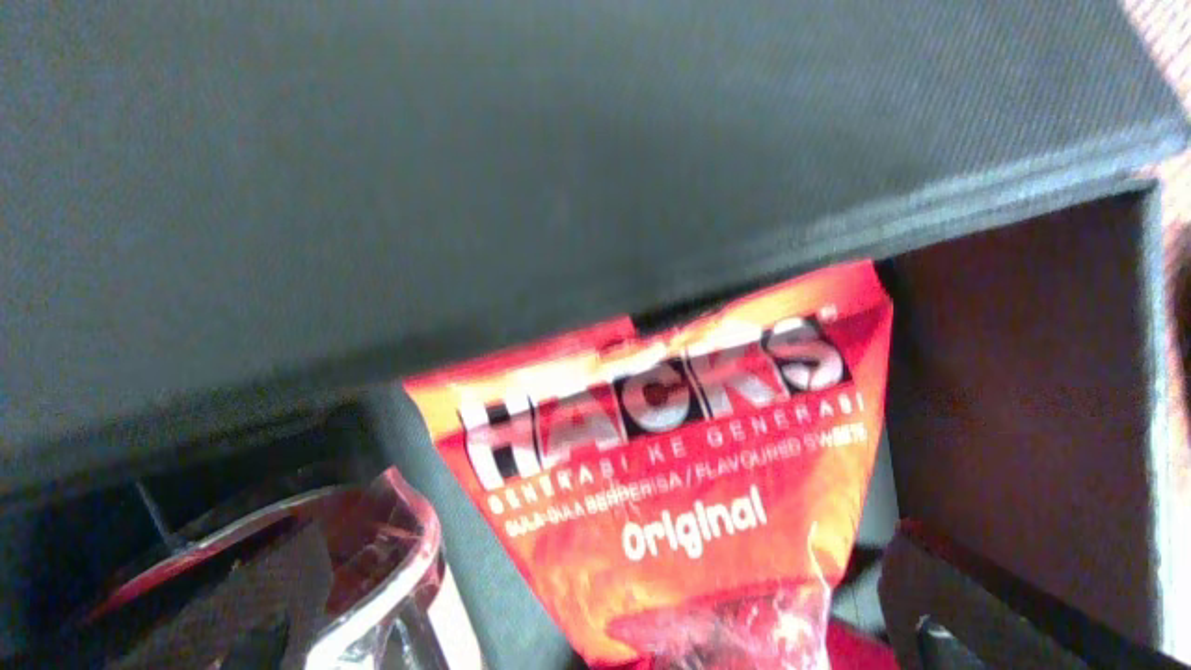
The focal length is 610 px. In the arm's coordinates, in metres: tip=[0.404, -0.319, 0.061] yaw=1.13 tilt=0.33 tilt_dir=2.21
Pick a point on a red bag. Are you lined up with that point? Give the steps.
Red bag: at (659, 455)
Spot straight below the gripper: (568, 459)
Gap right in the picture ≈ 0.021 m
Gap up in the picture ≈ 0.001 m
Picture right, in the arm's axes = (cos(yaw), sin(yaw)) = (cos(1.13), sin(1.13)) = (0.427, 0.904)
Picture up, in the arm's axes = (-sin(yaw), cos(yaw)) = (-0.904, 0.427)
Move = gap right × picture right + gap up × picture up = 0.021 × (0.427, 0.904) + 0.001 × (-0.904, 0.427) = (0.008, 0.019) m
New position = tip + move = (0.404, -0.319) + (0.008, 0.019) = (0.412, -0.300) m
Distance to move = √(0.008² + 0.019²) = 0.021 m
Lined up (within 0.02 m)? 0.021 ≥ 0.02, so no
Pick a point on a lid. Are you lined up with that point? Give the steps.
Lid: at (332, 196)
Spot straight below the gripper: (568, 459)
Gap right in the picture ≈ -0.034 m
Gap up in the picture ≈ 0.053 m
Picture right, in the arm's axes = (cos(yaw), sin(yaw)) = (cos(1.13), sin(1.13)) = (0.427, 0.904)
Picture up, in the arm's axes = (-sin(yaw), cos(yaw)) = (-0.904, 0.427)
Move = gap right × picture right + gap up × picture up = -0.034 × (0.427, 0.904) + 0.053 × (-0.904, 0.427) = (-0.062, -0.008) m
New position = tip + move = (0.404, -0.319) + (-0.062, -0.008) = (0.342, -0.327) m
Distance to move = √((-0.062)² + (-0.008)²) = 0.063 m
Lined up (within 0.02 m)? 0.063 ≥ 0.02, so no
